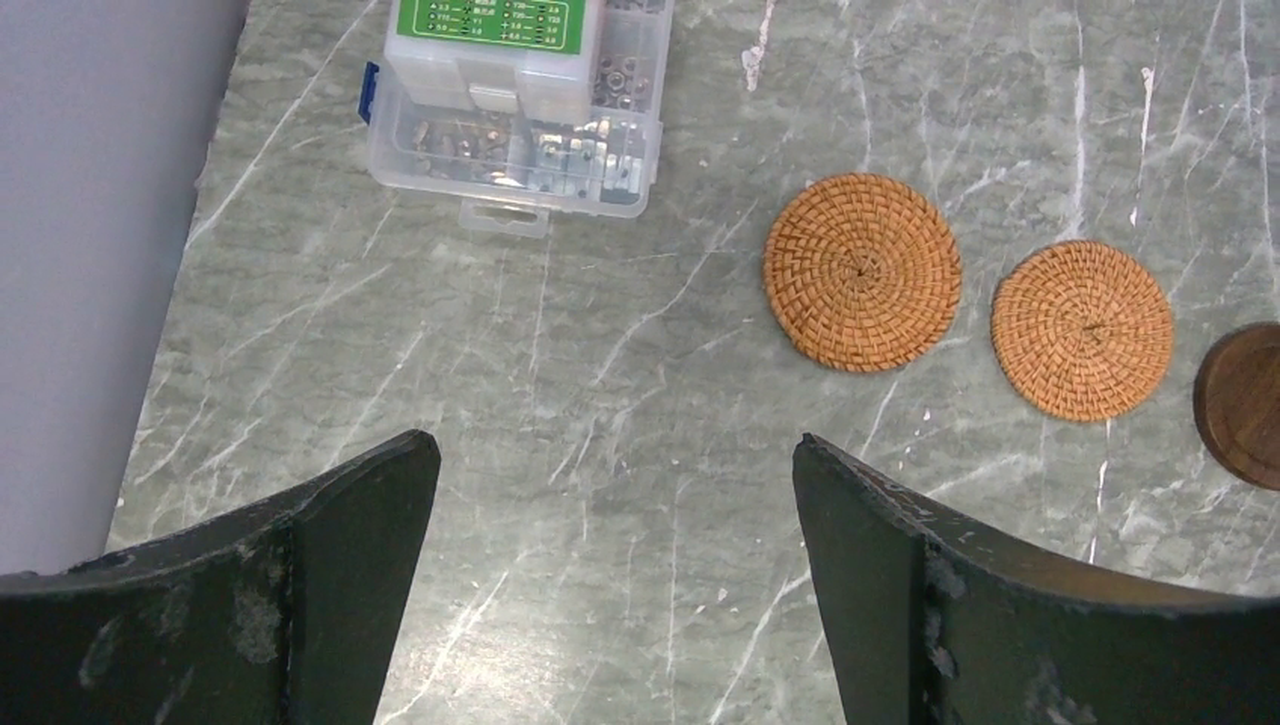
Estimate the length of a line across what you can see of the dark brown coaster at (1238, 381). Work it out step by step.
Real size ≈ 7.7 cm
Edges: (1236, 333), (1236, 475)
Apparent size = 475 - 333 = 142 px
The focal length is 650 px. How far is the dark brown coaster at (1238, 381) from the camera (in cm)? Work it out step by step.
Distance from the camera = focal length × real size / apparent size = 650 × 7.7 / 142 = 35.2 cm
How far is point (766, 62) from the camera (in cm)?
36.1
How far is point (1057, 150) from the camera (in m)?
0.363
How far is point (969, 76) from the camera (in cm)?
36.5
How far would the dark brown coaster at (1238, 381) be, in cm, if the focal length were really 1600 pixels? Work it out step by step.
Distance from the camera = focal length × real size / apparent size = 1600 × 7.7 / 142 = 86.8 cm
